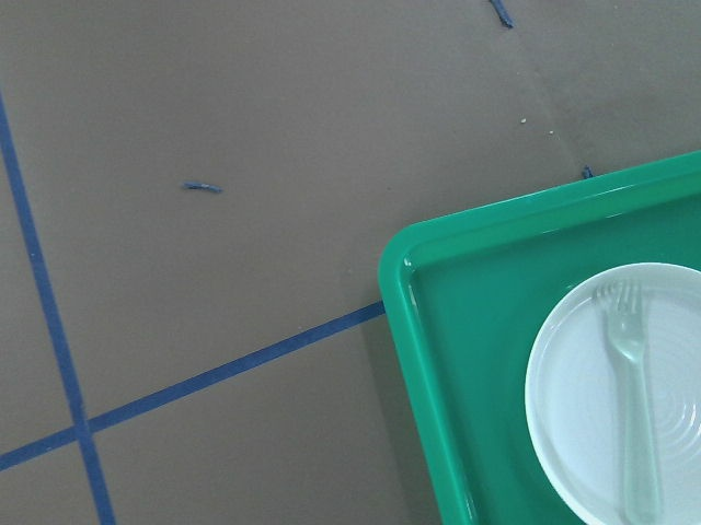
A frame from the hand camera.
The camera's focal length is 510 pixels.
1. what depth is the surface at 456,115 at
400 mm.
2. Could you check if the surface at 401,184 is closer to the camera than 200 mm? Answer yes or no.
No.
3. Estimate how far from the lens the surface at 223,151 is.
394 mm.
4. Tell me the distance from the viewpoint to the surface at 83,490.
347 mm.
